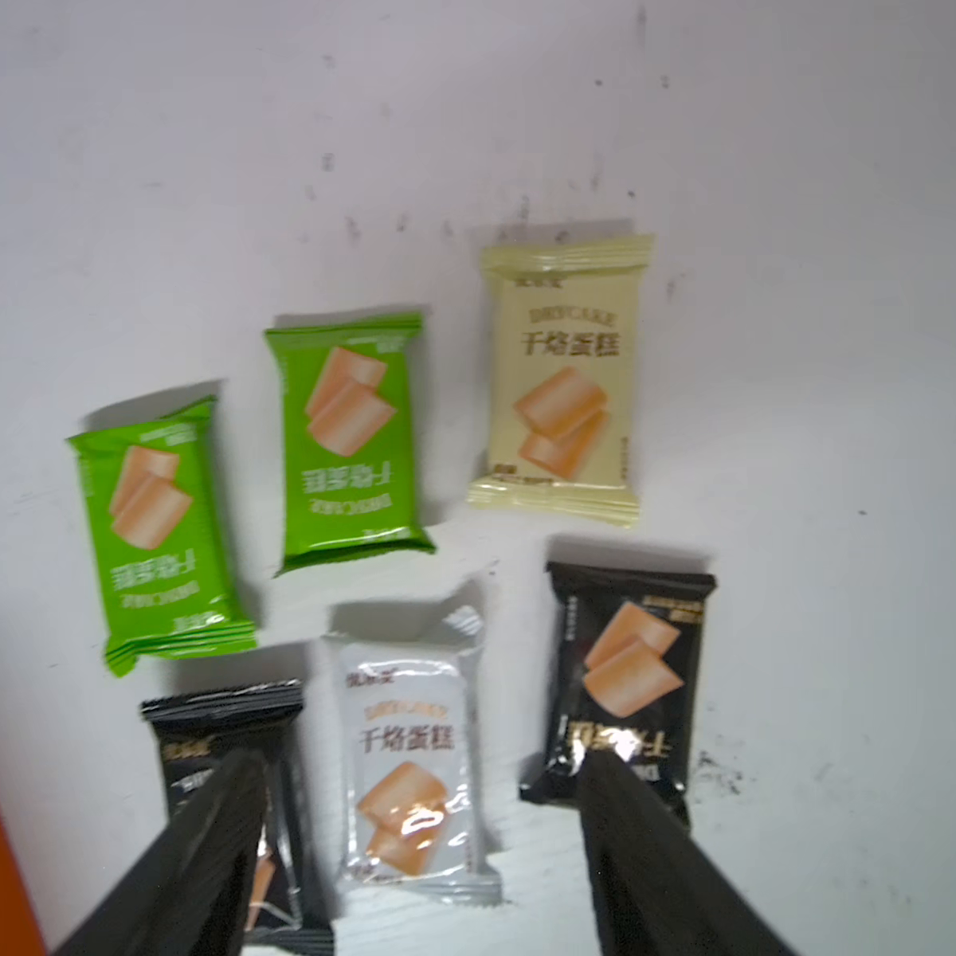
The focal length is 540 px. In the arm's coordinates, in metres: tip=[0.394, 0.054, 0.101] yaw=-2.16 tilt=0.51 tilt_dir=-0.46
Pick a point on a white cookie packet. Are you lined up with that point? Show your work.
White cookie packet: at (407, 685)
Where the gripper would land: (435, 652)
Gap right in the picture ≈ -0.009 m
Gap up in the picture ≈ -0.010 m
Picture right, in the arm's axes = (cos(yaw), sin(yaw)) = (cos(-2.16), sin(-2.16)) = (-0.556, -0.831)
Picture up, in the arm's axes = (-sin(yaw), cos(yaw)) = (0.831, -0.556)
Move = gap right × picture right + gap up × picture up = -0.009 × (-0.556, -0.831) + (-0.010) × (0.831, -0.556) = (-0.003, 0.013) m
Goal = tip + move = (0.394, 0.054) + (-0.003, 0.013) = (0.391, 0.067) m
Distance to move = √((-0.003)² + 0.013²) = 0.013 m
Lined up (within 0.02 m)? 0.013 < 0.02, so yes
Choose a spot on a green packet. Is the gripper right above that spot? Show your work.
Green packet: at (146, 472)
Where the gripper would land: (435, 652)
Gap right in the picture ≈ -0.098 m
Gap up in the picture ≈ 0.053 m
Picture right, in the arm's axes = (cos(yaw), sin(yaw)) = (cos(-2.16), sin(-2.16)) = (-0.556, -0.831)
Picture up, in the arm's axes = (-sin(yaw), cos(yaw)) = (0.831, -0.556)
Move = gap right × picture right + gap up × picture up = -0.098 × (-0.556, -0.831) + 0.053 × (0.831, -0.556) = (0.099, 0.052) m
Goal = tip + move = (0.394, 0.054) + (0.099, 0.052) = (0.493, 0.106) m
Distance to move = √(0.099² + 0.052²) = 0.112 m
Lined up (within 0.02 m)? 0.112 ≥ 0.02, so no
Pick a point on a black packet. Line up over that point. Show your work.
Black packet: at (646, 734)
Where the gripper would land: (435, 652)
Gap right in the picture ≈ 0.065 m
Gap up in the picture ≈ -0.022 m
Picture right, in the arm's axes = (cos(yaw), sin(yaw)) = (cos(-2.16), sin(-2.16)) = (-0.556, -0.831)
Picture up, in the arm's axes = (-sin(yaw), cos(yaw)) = (0.831, -0.556)
Move = gap right × picture right + gap up × picture up = 0.065 × (-0.556, -0.831) + (-0.022) × (0.831, -0.556) = (-0.054, -0.042) m
Goal = tip + move = (0.394, 0.054) + (-0.054, -0.042) = (0.340, 0.012) m
Distance to move = √((-0.054)² + (-0.042)²) = 0.068 m
Lined up before moving (within 0.02 m)? 0.068 ≥ 0.02, so no
